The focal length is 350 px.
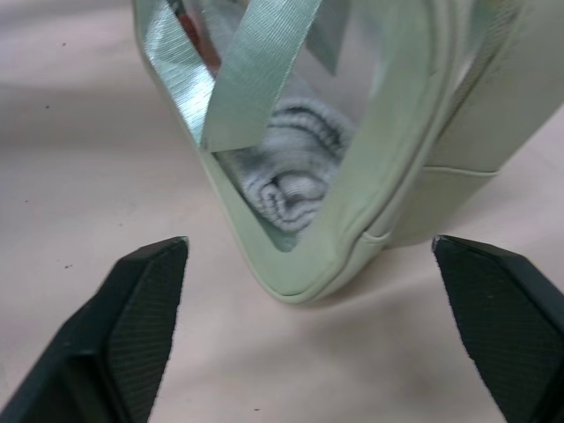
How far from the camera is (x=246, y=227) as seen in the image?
0.169 m

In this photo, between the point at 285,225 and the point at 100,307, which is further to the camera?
the point at 285,225

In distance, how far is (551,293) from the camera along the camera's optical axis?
0.065 metres

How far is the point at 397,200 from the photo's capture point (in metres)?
0.100

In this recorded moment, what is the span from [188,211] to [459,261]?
0.153 metres

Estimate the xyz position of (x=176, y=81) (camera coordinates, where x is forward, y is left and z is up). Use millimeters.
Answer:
(185, 54, 69)

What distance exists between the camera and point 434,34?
0.261 feet

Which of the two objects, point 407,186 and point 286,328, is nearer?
point 407,186

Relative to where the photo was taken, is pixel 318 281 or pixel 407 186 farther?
pixel 318 281

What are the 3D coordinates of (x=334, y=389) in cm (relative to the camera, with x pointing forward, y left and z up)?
(14.6, -2.4, -7.5)

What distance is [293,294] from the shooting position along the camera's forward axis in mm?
146

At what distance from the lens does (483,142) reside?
12.2cm

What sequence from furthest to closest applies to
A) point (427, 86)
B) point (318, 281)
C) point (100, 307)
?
point (318, 281)
point (427, 86)
point (100, 307)

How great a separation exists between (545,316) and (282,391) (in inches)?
4.37

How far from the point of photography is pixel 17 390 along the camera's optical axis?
53 millimetres

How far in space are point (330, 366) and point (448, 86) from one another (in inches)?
4.75

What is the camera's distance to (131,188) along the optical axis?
21.4 centimetres

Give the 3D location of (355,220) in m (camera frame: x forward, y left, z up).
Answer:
(0.109, -0.024, -0.003)

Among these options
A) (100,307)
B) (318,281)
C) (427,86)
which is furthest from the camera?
(318,281)

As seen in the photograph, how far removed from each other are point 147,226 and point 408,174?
5.98 inches

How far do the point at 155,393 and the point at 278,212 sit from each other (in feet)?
0.325

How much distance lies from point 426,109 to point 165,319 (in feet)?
0.265

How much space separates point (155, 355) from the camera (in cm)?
7.3
